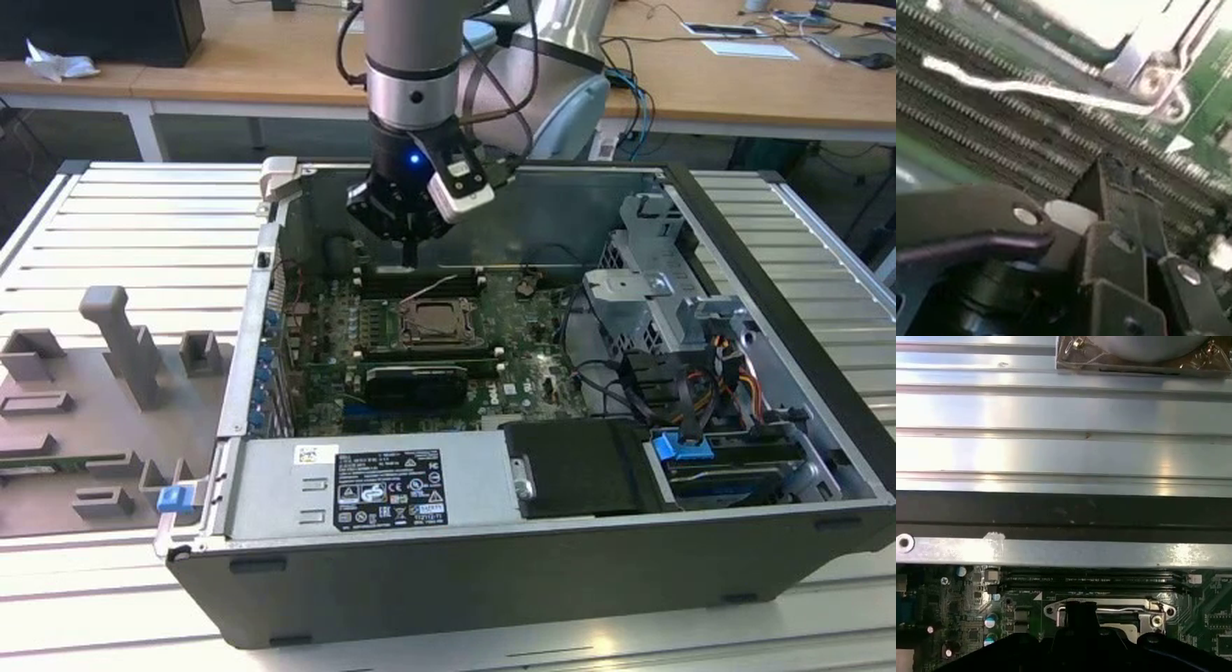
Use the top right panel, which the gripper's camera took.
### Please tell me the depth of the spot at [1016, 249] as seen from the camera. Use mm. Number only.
103

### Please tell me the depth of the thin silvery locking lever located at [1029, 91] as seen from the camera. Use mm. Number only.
203

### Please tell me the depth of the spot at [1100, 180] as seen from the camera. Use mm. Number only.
145

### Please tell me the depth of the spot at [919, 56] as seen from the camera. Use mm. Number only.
200

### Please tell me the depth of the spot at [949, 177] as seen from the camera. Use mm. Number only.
220

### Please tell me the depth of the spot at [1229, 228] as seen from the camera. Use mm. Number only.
209

